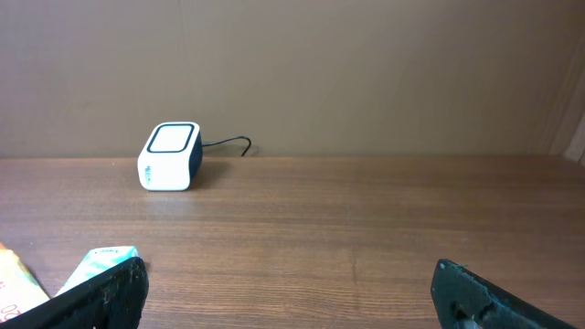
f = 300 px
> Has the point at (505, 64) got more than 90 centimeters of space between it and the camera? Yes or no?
no
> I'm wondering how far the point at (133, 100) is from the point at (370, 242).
53.1 centimeters
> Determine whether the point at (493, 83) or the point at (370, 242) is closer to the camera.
the point at (370, 242)
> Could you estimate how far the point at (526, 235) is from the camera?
38.9 centimeters
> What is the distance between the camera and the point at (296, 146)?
63.8 centimeters
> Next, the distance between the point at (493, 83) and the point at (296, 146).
40.1 centimeters
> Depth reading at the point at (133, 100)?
60.3 centimeters
